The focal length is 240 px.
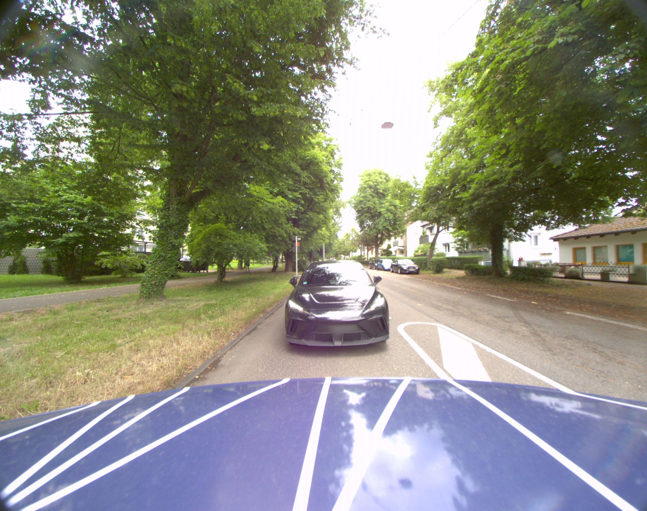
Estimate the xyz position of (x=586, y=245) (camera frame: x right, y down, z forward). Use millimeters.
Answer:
(17367, -631, 15146)

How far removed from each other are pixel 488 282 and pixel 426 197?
19.8ft

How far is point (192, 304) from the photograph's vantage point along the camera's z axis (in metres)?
7.55

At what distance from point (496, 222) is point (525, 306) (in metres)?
5.32

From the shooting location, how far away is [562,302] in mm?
7941

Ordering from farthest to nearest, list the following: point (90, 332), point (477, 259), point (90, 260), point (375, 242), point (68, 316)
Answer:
1. point (375, 242)
2. point (477, 259)
3. point (90, 260)
4. point (68, 316)
5. point (90, 332)

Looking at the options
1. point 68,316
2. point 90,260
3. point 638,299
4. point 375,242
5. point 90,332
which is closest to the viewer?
point 90,332

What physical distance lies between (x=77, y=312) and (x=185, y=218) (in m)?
4.03

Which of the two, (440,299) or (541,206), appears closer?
(440,299)

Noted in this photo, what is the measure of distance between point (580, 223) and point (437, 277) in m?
8.68

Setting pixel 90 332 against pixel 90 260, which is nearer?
pixel 90 332

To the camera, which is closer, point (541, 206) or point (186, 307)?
point (186, 307)

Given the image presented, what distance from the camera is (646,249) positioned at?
12.4 meters

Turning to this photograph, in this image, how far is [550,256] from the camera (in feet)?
68.1

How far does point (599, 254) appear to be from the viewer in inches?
572

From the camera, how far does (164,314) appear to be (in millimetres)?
6163

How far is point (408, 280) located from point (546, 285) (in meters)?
7.10

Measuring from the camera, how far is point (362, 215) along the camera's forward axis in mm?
37681

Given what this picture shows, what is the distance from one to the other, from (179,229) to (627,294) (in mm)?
16021

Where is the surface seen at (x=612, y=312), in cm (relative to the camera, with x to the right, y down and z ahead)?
(816, 162, 644)

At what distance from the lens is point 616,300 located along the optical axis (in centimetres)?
803

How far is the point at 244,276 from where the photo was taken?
66.2ft

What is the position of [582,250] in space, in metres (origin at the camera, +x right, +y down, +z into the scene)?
(17.65, -0.35, 15.60)
